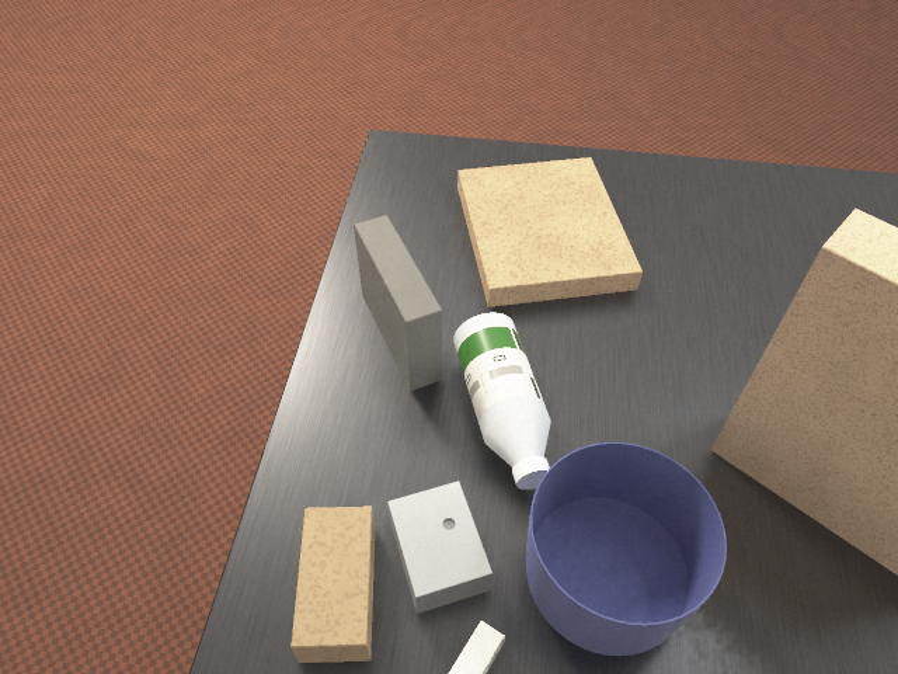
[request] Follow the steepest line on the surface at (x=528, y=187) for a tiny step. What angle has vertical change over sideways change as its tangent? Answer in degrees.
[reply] About 0°
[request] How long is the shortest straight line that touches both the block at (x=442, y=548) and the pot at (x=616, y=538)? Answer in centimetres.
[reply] About 2.7 centimeters
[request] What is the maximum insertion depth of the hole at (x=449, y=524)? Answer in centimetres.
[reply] About 0.5 centimeters
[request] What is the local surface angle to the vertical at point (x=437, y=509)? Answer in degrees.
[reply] About 90°
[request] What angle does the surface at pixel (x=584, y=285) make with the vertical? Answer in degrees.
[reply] About 1°
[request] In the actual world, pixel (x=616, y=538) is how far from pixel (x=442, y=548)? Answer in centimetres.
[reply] About 14.4 centimeters
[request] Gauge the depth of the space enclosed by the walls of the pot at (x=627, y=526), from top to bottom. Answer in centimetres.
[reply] About 7.9 centimeters
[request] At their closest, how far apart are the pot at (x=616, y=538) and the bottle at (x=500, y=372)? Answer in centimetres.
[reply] About 1.3 centimeters
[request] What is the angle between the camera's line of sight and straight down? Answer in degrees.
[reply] About 39°
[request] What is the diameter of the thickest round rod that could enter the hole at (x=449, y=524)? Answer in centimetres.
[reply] About 1.0 centimeters
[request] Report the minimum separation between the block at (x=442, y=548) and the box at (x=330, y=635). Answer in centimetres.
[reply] About 1.2 centimeters
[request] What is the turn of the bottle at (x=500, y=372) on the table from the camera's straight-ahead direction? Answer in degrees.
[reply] About 14°
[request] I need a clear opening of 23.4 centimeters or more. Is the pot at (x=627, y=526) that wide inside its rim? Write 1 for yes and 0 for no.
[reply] 0
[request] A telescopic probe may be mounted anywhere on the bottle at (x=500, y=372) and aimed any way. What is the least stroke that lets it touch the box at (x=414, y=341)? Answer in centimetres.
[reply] About 1.5 centimeters
